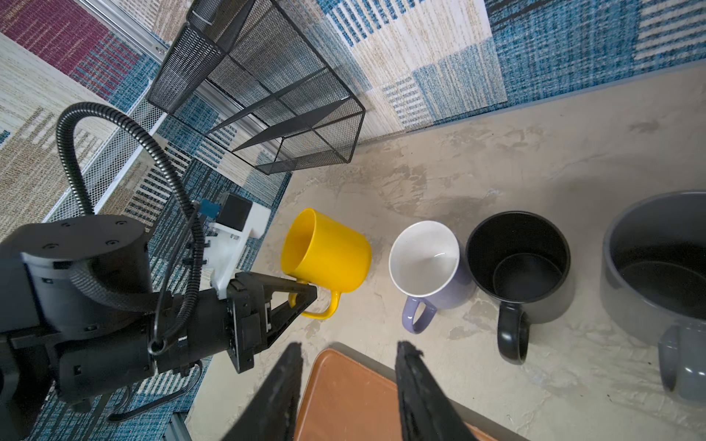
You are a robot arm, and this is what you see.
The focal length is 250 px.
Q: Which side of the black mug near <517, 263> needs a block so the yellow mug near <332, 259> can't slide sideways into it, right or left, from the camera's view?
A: left
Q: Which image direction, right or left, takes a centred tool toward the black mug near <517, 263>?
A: right
